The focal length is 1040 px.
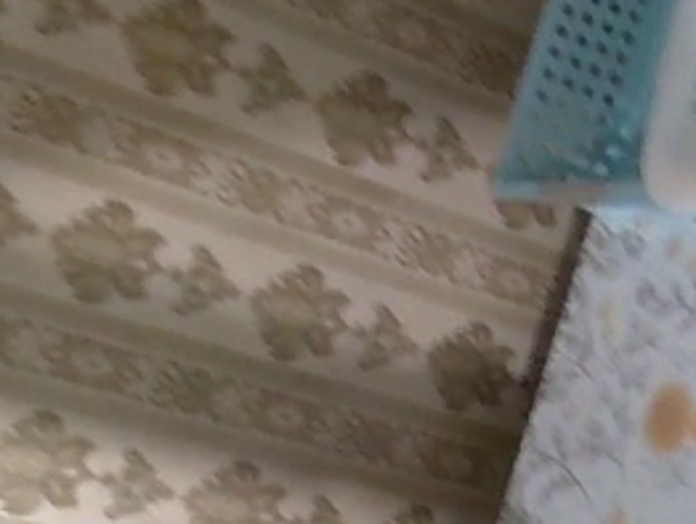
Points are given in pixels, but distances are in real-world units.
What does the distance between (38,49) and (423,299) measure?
30.4 cm

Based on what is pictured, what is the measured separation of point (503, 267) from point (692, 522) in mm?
288

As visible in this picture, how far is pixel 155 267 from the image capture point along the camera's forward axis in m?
0.691

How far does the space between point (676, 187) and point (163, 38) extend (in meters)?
0.374

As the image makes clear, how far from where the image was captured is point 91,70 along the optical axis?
0.673 meters

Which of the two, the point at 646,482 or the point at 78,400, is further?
the point at 78,400

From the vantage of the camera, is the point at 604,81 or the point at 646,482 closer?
the point at 646,482

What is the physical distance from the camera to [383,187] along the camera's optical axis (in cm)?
73.5

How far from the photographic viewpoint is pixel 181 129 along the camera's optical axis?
0.691m

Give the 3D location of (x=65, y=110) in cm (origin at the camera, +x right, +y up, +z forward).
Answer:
(-17.5, 9.4, 66.9)

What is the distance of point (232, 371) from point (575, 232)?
10.91 inches

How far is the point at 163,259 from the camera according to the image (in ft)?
2.273

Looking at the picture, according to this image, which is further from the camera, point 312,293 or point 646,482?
point 312,293

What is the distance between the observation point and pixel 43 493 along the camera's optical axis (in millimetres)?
678

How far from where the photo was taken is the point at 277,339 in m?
0.719

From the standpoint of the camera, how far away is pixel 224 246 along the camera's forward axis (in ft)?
2.308

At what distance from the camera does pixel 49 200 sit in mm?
670

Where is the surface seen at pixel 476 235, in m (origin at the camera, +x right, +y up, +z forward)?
(0.095, 0.019, 0.759)

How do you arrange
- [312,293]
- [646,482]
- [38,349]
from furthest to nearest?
[312,293] → [38,349] → [646,482]

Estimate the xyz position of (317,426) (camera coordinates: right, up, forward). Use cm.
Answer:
(-2.0, -11.5, 73.0)

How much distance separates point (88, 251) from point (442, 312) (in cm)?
24.8

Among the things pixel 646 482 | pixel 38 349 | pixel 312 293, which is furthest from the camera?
pixel 312 293

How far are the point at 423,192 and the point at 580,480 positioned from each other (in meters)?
0.237
